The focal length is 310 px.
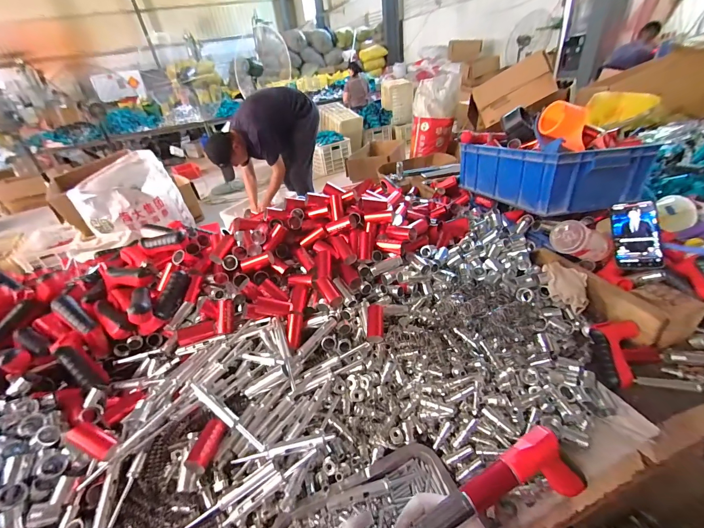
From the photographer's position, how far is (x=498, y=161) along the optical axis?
0.851 metres

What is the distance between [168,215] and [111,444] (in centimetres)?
116.2

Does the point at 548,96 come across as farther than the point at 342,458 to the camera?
Yes

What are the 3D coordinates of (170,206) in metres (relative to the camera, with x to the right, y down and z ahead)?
(-0.816, -0.257, 1.396)

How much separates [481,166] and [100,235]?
4.907ft

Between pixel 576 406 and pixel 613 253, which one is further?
pixel 613 253

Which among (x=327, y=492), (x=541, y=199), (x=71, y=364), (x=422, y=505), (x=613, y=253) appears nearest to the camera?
(x=422, y=505)

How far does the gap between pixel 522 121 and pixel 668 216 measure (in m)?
0.397

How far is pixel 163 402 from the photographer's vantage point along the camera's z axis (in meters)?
0.512

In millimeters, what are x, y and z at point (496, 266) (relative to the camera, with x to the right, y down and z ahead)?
(327, 5, 710)

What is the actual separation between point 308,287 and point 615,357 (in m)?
0.573

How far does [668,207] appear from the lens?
0.709 m

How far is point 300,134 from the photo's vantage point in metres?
2.061

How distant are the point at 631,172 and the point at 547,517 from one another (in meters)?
0.739

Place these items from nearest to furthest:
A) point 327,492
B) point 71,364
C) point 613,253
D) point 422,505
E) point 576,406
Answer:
point 422,505
point 327,492
point 576,406
point 71,364
point 613,253

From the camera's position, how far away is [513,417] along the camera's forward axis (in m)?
0.491

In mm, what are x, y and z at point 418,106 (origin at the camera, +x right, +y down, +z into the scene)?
(551, -1303, 2581)

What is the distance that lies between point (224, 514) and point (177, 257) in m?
0.479

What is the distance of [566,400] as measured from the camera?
508 mm

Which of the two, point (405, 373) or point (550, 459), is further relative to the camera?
point (405, 373)

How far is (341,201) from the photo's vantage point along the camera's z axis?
2.332 feet

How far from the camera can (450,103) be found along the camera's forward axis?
2512 millimetres

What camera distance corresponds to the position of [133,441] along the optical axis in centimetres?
45.7
